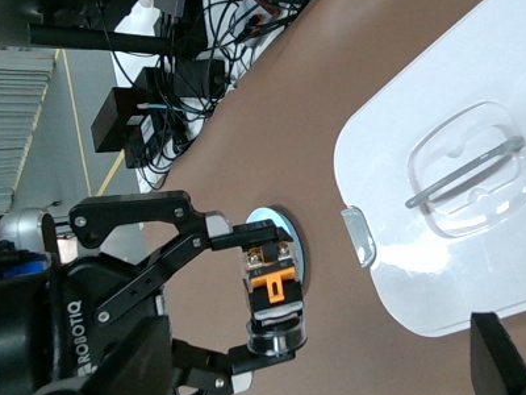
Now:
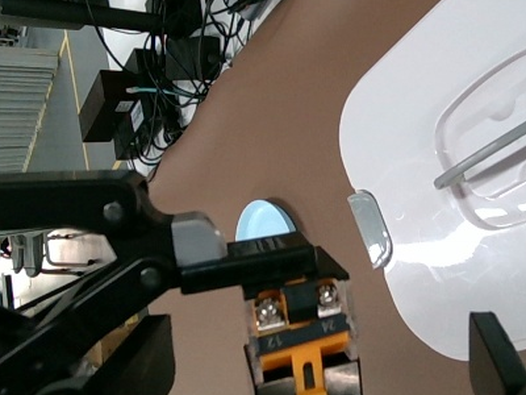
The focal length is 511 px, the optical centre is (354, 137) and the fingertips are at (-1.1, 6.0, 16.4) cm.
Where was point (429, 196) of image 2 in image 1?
[403, 212]
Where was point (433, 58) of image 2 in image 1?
[405, 107]
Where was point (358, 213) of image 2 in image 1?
[349, 224]
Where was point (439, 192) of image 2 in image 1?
[411, 210]
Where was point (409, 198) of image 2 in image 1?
[388, 213]
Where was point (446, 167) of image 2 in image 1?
[416, 191]
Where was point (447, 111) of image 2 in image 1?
[416, 148]
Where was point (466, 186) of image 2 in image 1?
[430, 205]
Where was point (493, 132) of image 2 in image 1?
[449, 166]
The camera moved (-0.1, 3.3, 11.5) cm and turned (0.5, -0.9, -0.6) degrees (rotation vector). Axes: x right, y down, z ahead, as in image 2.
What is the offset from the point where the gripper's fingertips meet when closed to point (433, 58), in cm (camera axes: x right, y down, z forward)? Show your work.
Same point in image 1: (405, 107)
Lens distortion: small
Without the rotation = (405, 107) rotated by (-0.5, 0.9, 0.6) degrees = (413, 112)
Disparity in y = 112 - 58 = 54 px
Pixels from centre = 112 - 137 = -25 px
Depth = (focal length * move down - pixels from centre * move ahead) / disparity = (511 * 3.3 - (-25) * 11.5) / 54 = (1686.3 - (-287.5)) / 54 = 1973.8 / 54 = 36.6 cm
Right of the camera = (x - centre x) * depth / focal length = (433 - 354) * 36.6 / 511 = 5.7 cm
Down from the camera = (y - centre y) * depth / focal length = (58 - 137) * 36.6 / 511 = -5.7 cm
From the fingertips = (right, down, depth) - fingertips = (5.7, -5.7, 36.6) - (-1.1, 6.0, 16.4) = (6.8, -11.7, 20.2) cm
Between the fingers? no
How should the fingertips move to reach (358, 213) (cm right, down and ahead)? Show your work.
Same point in image 1: (349, 224)
Lens distortion: small, but the parallax is too slight for a reliable depth
Depth by eye ~ 42.5 cm
Right of the camera = (x - centre x) * depth / focal length = (358 - 354) * 42.5 / 511 = 0.3 cm
Down from the camera = (y - centre y) * depth / focal length = (213 - 137) * 42.5 / 511 = 6.3 cm
From the fingertips = (right, down, depth) - fingertips = (0.3, 6.3, 42.5) - (-1.1, 6.0, 16.4) = (1.4, 0.3, 26.1) cm
Between the fingers? no
